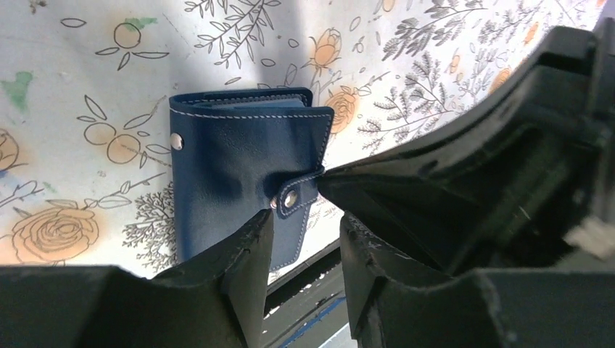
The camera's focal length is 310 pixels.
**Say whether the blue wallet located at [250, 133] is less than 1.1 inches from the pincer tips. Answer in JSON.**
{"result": false}

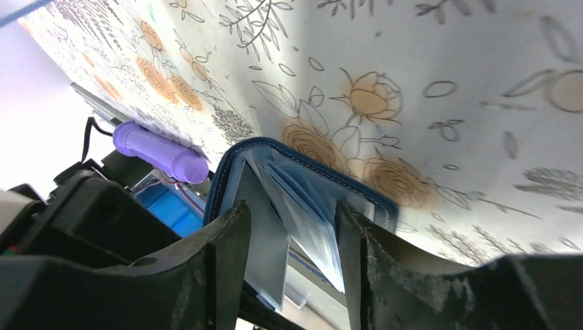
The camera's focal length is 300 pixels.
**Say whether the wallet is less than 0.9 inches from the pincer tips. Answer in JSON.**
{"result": true}

